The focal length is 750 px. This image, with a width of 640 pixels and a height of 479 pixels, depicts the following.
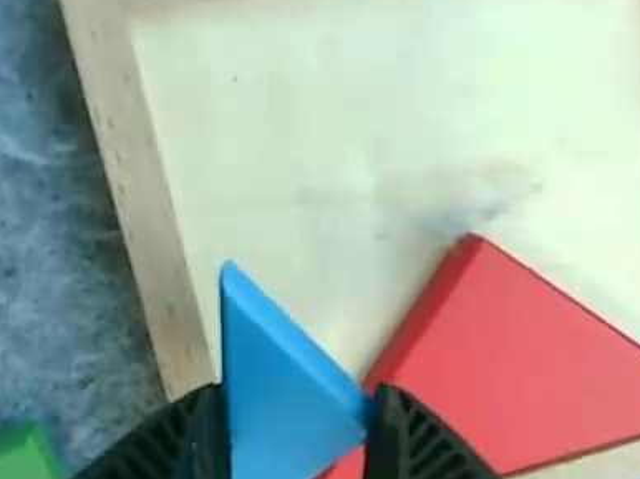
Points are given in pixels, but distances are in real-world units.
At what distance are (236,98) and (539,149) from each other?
5.9 centimetres

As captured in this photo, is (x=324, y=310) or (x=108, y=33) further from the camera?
(x=324, y=310)

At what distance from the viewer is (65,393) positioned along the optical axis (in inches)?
5.35

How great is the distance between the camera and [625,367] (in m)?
0.150

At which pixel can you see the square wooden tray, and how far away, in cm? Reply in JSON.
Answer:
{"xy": [110, 154], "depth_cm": 12.3}

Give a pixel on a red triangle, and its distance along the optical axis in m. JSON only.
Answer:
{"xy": [506, 372], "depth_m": 0.144}

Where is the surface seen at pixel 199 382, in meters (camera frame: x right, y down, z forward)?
(-0.021, 0.025, 0.131)

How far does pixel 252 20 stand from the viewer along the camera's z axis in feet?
0.429

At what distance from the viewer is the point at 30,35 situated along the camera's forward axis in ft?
0.414

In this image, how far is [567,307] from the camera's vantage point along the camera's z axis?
14.5 cm

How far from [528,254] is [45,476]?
0.099m

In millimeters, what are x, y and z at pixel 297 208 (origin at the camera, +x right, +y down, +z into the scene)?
(-4, -6, 137)

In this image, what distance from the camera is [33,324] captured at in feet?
0.436

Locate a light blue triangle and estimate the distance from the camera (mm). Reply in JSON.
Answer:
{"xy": [277, 400], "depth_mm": 113}

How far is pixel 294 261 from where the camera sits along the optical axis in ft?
0.454

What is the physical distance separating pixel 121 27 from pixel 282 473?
75 millimetres

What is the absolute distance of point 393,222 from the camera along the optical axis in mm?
142

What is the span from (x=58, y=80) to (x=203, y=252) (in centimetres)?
3.8
